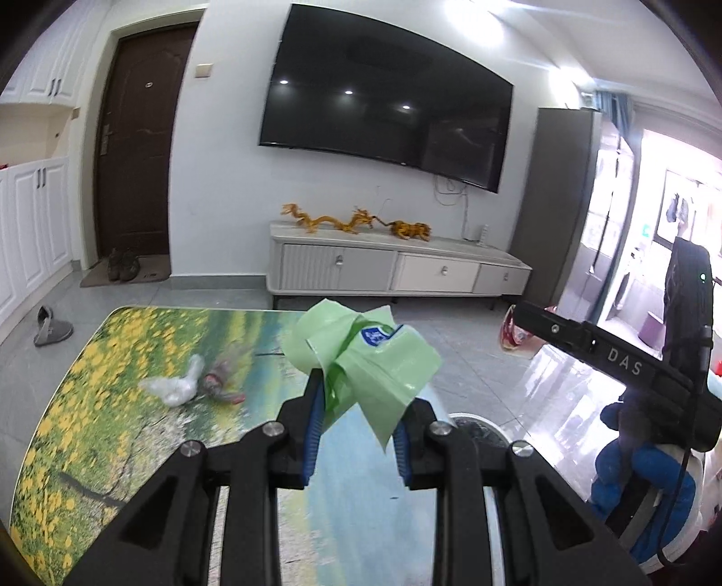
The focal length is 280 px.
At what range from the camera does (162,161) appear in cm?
145.8

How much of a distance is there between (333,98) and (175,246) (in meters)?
1.165

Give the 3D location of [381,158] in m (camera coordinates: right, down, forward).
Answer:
(0.134, -0.787, 1.354)

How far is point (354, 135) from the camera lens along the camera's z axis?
1242 mm

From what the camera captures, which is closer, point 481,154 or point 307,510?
point 307,510

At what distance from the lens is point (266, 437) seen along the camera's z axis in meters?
0.072

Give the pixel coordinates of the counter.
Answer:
[90,406]

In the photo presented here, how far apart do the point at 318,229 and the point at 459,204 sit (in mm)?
992

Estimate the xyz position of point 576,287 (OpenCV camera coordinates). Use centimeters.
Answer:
(166.5, -12.7, 161.4)

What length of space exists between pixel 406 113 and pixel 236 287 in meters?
1.384

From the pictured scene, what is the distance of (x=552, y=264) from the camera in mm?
1633

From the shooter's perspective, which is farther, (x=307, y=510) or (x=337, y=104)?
(x=337, y=104)

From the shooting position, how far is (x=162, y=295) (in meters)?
1.306

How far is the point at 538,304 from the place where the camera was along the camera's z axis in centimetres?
177.0

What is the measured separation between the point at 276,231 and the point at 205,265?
0.531 meters

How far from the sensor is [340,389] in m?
0.112

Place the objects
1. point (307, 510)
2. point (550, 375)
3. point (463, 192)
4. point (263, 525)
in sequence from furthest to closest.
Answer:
point (463, 192) > point (550, 375) > point (307, 510) > point (263, 525)

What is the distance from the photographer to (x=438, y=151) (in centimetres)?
140.9

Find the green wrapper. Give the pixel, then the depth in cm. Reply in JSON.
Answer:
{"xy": [366, 360], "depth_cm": 10.5}
